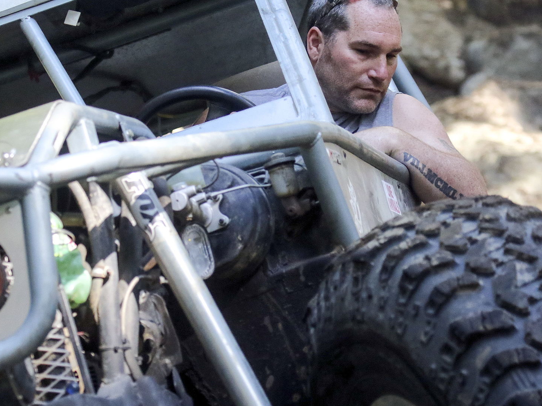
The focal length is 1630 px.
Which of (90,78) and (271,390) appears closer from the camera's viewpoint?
(271,390)

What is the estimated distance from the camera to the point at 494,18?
16.7 m

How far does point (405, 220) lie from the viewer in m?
2.62

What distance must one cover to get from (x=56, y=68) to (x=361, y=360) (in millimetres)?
1806

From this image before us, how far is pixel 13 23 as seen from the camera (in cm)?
438

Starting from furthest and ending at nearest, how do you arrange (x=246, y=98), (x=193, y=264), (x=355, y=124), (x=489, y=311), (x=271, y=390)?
1. (x=355, y=124)
2. (x=246, y=98)
3. (x=271, y=390)
4. (x=193, y=264)
5. (x=489, y=311)

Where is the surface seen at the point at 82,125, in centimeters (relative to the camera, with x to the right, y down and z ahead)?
(-29, -12, 250)

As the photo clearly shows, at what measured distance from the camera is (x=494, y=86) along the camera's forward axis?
14999 mm

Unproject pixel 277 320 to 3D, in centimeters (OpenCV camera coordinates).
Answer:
(1, 25, 345)

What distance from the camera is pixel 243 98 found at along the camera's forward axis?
161 inches

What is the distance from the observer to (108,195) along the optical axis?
106 inches

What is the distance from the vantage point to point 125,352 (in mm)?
2547

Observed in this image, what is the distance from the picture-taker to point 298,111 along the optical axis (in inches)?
150

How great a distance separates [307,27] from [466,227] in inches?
129

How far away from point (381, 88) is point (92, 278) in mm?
2618

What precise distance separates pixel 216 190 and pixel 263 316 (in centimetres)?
33

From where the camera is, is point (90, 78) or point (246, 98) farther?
point (90, 78)

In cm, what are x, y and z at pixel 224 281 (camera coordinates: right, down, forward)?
(-10, 16, 336)

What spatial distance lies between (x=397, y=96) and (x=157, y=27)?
101 cm

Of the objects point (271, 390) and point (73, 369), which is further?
point (271, 390)

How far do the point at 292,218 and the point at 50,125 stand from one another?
105 centimetres

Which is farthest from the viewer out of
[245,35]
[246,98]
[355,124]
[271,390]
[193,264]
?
[245,35]

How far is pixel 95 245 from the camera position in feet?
8.56
